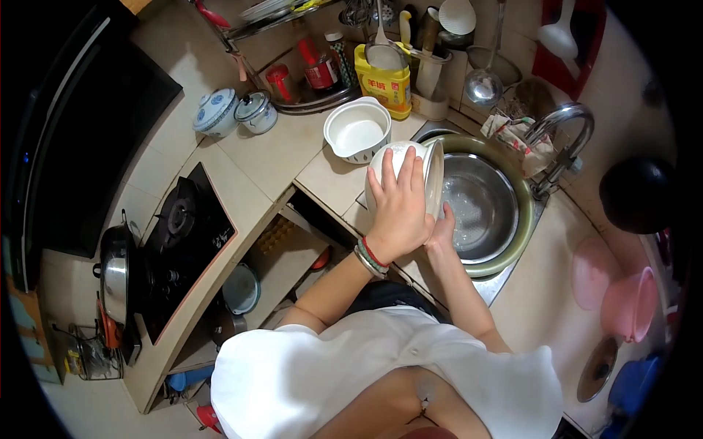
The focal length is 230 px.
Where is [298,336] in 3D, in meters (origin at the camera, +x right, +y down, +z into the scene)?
(-0.049, 0.118, 0.221)

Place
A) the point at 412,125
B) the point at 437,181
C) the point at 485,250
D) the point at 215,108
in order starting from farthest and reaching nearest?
the point at 215,108, the point at 412,125, the point at 485,250, the point at 437,181

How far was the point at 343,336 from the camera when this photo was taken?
0.773 ft

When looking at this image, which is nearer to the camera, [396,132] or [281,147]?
[396,132]

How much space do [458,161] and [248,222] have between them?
0.66 meters

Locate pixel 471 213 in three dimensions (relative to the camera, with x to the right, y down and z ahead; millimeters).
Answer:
(373, -41, 580)

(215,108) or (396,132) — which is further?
(215,108)

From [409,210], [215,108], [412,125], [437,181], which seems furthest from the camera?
[215,108]

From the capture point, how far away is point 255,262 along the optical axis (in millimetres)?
1253

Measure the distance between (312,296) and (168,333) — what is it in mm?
741

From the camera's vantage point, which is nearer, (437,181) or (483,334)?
(483,334)

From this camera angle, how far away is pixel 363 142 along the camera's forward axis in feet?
1.98

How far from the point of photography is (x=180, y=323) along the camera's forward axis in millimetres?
599

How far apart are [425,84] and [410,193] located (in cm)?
39.9

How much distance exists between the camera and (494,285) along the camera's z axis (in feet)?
1.37

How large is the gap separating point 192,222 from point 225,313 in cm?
70.0

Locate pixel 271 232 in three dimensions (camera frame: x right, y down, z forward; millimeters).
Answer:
(-432, 31, 1306)

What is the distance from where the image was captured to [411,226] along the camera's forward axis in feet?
0.92

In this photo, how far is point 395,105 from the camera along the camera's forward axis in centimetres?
52.9

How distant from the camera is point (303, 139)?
0.67 m

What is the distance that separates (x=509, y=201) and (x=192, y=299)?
102.1 cm

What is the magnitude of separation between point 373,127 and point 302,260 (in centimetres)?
82.8

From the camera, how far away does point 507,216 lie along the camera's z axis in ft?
1.60
